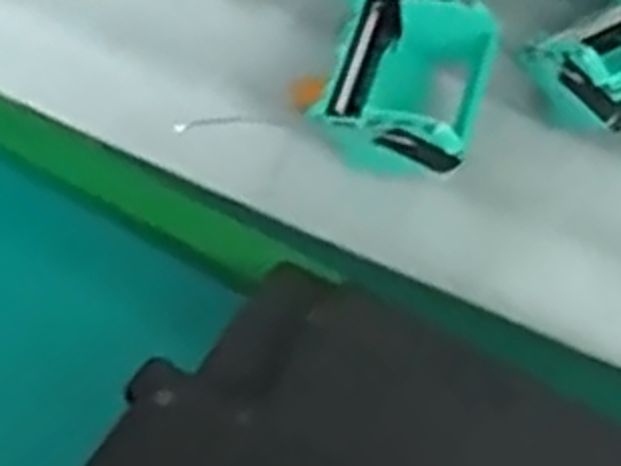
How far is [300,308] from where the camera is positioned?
0.423 m

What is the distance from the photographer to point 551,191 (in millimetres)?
489

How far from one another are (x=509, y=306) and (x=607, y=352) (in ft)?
0.137

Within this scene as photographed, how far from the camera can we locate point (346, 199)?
1.567ft

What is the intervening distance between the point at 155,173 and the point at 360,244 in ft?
0.284

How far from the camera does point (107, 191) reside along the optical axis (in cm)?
50.7

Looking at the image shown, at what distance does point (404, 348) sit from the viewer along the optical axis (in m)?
0.417

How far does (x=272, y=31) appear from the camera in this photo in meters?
0.515

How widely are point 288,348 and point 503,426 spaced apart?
77 mm

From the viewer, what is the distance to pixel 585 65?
0.450 m

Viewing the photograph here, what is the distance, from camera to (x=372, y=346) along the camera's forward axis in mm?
415

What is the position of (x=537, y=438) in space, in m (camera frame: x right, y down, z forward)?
(0.077, 0.070, 0.407)

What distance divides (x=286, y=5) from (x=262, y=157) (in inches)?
3.36

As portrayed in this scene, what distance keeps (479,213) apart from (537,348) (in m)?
0.070

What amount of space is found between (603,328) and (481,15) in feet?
0.436

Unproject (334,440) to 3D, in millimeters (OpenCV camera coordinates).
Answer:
(8, 67, 394)

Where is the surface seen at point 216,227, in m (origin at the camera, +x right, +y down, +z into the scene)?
(-0.037, -0.002, 0.492)

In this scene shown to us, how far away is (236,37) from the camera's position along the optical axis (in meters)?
0.514
